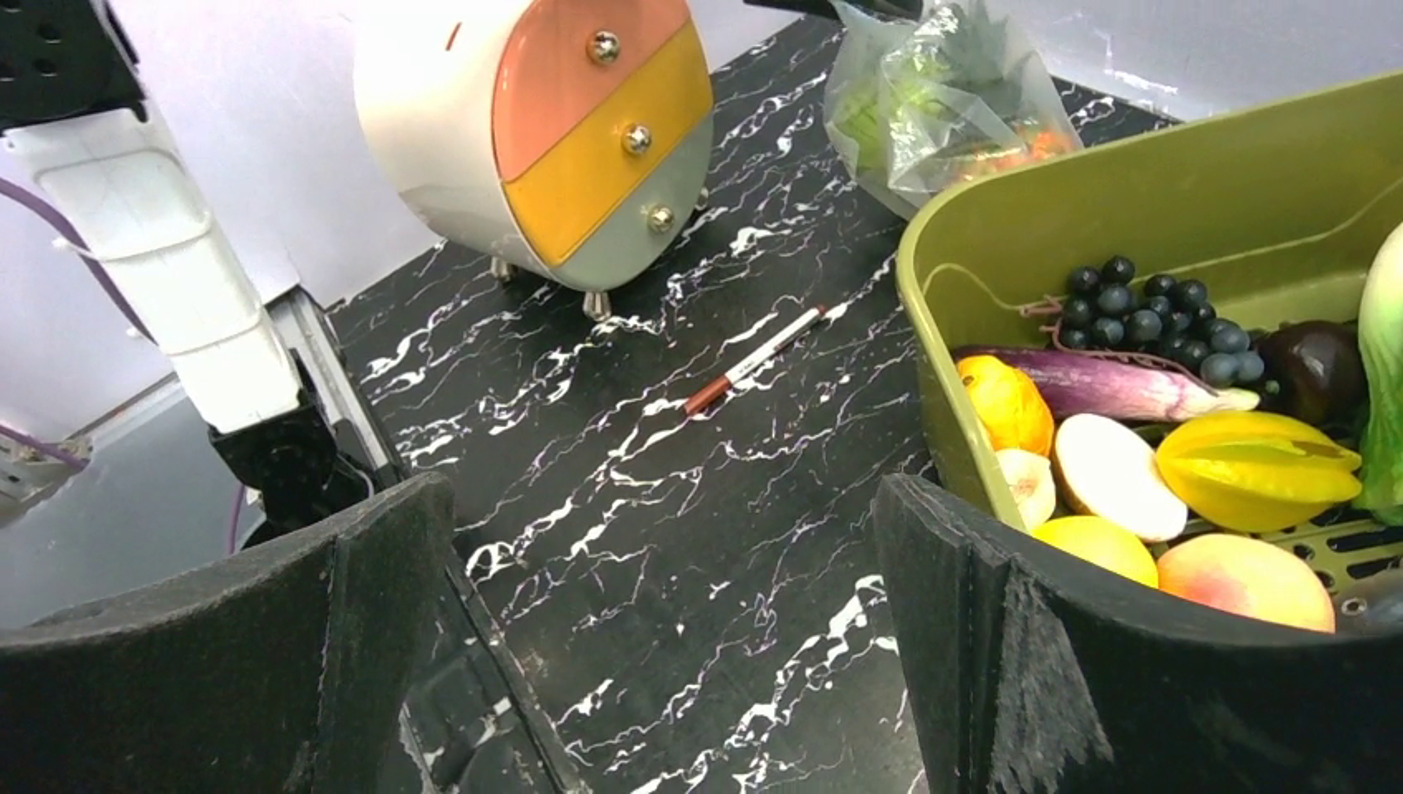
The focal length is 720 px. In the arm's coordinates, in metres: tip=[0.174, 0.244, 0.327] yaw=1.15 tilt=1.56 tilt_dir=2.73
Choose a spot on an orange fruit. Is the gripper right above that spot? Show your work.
Orange fruit: pixel (1015, 417)
Where the gripper would land: (815, 786)
Error right in the picture ≈ 0.134 m
Error up in the picture ≈ 0.152 m
Picture right, in the arm's axes = (cos(yaw), sin(yaw)) = (cos(1.15), sin(1.15)) = (0.408, 0.913)
Picture up, in the arm's axes = (-sin(yaw), cos(yaw)) = (-0.913, 0.408)
Move = error right × picture right + error up × picture up = 0.134 × (0.408, 0.913) + 0.152 × (-0.913, 0.408) = (-0.084, 0.184) m
New position = tip + move = (0.174, 0.244) + (-0.084, 0.184) = (0.090, 0.428) m
Distance to move = √((-0.084)² + 0.184²) = 0.202 m
Lined up (within 0.02 m)? 0.202 ≥ 0.02, so no
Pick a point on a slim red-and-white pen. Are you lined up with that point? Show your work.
Slim red-and-white pen: pixel (718, 387)
Where the gripper would land: (815, 786)
Error right in the picture ≈ -0.042 m
Error up in the picture ≈ 0.276 m
Picture right, in the arm's axes = (cos(yaw), sin(yaw)) = (cos(1.15), sin(1.15)) = (0.408, 0.913)
Picture up, in the arm's axes = (-sin(yaw), cos(yaw)) = (-0.913, 0.408)
Move = error right × picture right + error up × picture up = -0.042 × (0.408, 0.913) + 0.276 × (-0.913, 0.408) = (-0.269, 0.074) m
New position = tip + move = (0.174, 0.244) + (-0.269, 0.074) = (-0.095, 0.318) m
Distance to move = √((-0.269)² + 0.074²) = 0.279 m
Lined up (within 0.02 m)? 0.279 ≥ 0.02, so no
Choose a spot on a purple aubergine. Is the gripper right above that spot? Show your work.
Purple aubergine: pixel (1089, 384)
Where the gripper would land: (815, 786)
Error right in the picture ≈ 0.189 m
Error up in the picture ≈ 0.189 m
Picture right, in the arm's axes = (cos(yaw), sin(yaw)) = (cos(1.15), sin(1.15)) = (0.408, 0.913)
Picture up, in the arm's axes = (-sin(yaw), cos(yaw)) = (-0.913, 0.408)
Move = error right × picture right + error up × picture up = 0.189 × (0.408, 0.913) + 0.189 × (-0.913, 0.408) = (-0.095, 0.250) m
New position = tip + move = (0.174, 0.244) + (-0.095, 0.250) = (0.079, 0.494) m
Distance to move = √((-0.095)² + 0.250²) = 0.267 m
Lined up (within 0.02 m)? 0.267 ≥ 0.02, so no
